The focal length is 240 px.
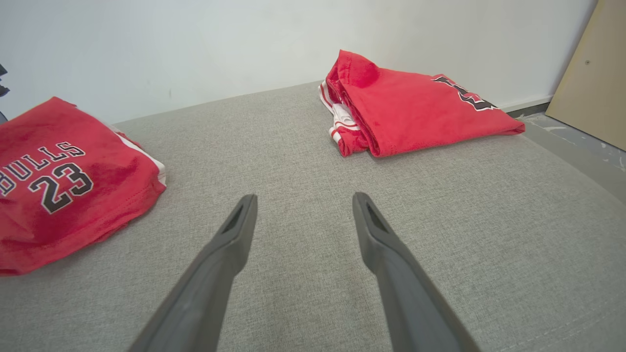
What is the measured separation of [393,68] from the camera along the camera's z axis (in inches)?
25.05

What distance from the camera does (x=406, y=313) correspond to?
6.1cm

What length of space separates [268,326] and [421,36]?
73.3 cm

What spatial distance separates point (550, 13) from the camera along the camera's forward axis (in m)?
0.635

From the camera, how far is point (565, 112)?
79.3cm

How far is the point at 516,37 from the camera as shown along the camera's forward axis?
659 mm

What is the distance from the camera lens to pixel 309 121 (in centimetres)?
31.4

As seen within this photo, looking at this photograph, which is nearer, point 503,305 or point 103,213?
point 503,305

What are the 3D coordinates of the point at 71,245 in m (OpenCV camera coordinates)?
(-0.191, 0.042, 0.180)

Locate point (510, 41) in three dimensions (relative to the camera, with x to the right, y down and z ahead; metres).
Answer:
(0.575, -0.440, 0.663)

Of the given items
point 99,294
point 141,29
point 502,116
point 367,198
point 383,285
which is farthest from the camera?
point 141,29

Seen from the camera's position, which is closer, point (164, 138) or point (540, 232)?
point (540, 232)

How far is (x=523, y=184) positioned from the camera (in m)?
0.211

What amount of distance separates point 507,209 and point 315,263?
166 millimetres

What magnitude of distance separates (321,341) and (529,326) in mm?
132

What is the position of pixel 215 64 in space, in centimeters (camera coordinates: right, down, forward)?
(-22.1, -29.1, 53.4)

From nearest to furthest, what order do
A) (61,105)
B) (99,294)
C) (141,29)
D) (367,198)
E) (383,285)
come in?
(383,285) < (367,198) < (99,294) < (61,105) < (141,29)

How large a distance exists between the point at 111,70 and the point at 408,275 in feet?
2.247

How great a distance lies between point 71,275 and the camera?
18.4cm

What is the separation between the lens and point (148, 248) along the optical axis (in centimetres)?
19.4

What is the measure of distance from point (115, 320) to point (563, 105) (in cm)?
126.6

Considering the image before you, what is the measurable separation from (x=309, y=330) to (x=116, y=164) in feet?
0.679

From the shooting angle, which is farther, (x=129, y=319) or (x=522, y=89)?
(x=522, y=89)
